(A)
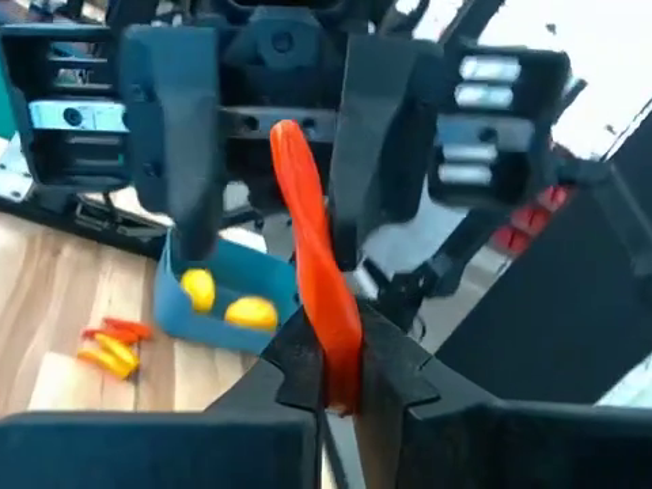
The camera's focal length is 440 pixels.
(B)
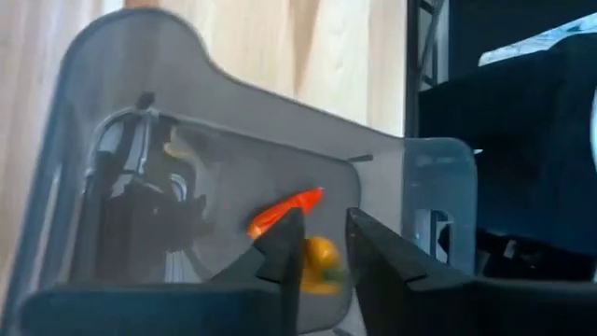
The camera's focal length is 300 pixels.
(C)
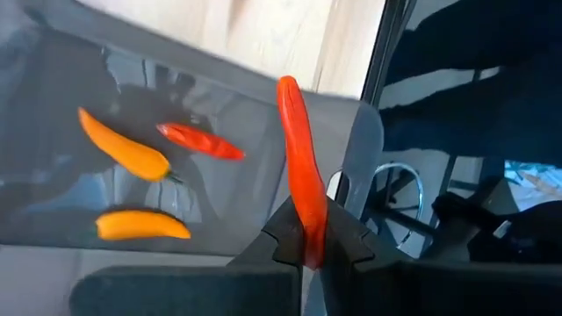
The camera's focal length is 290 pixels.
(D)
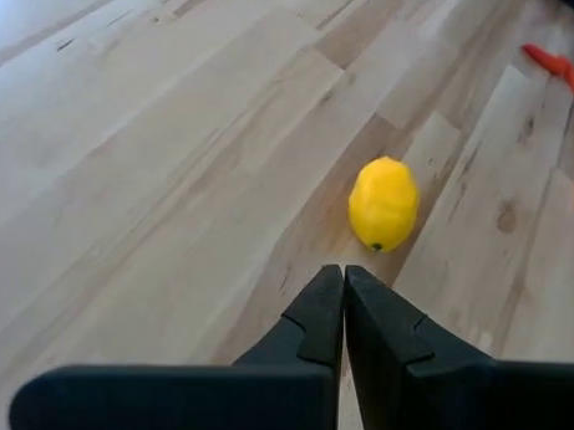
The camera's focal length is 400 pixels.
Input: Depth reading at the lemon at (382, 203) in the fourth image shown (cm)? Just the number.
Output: 26.4
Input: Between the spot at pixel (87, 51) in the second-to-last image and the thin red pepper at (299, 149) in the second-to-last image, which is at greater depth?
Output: spot at pixel (87, 51) in the second-to-last image
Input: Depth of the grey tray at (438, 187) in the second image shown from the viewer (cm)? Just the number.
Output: 19.2
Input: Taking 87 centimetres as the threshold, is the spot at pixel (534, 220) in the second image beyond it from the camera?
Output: No.
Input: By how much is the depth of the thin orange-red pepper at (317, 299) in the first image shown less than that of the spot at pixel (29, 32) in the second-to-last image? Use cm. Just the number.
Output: 6.0
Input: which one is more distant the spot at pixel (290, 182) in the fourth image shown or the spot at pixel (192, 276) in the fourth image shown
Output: spot at pixel (290, 182) in the fourth image shown
